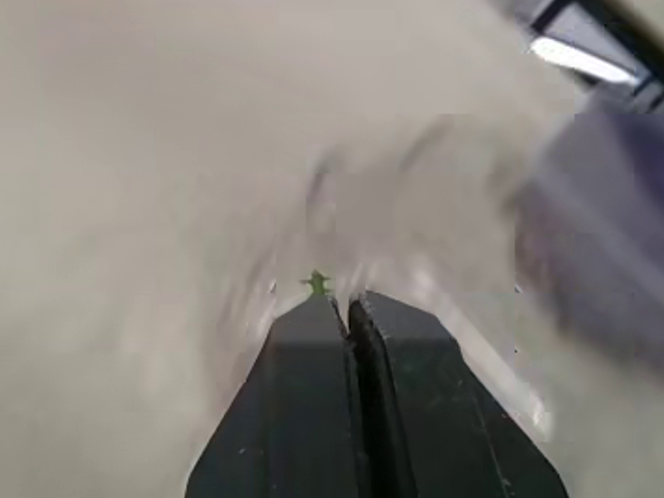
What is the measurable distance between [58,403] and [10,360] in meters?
0.018

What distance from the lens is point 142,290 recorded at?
0.796 feet

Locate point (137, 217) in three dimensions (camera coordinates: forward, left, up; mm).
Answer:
(265, 71, 12)

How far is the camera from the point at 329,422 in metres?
0.068

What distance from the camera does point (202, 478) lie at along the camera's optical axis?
0.211 feet

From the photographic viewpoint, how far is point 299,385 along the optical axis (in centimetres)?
7.2

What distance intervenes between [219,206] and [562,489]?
243mm

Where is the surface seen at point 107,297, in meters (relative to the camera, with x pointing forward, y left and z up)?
(0.233, 0.072, -0.016)

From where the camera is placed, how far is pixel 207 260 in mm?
269

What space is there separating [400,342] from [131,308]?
174mm

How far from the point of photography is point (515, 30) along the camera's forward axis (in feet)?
2.404

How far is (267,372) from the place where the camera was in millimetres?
74

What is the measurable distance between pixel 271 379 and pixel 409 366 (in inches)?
0.54

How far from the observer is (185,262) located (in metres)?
0.262
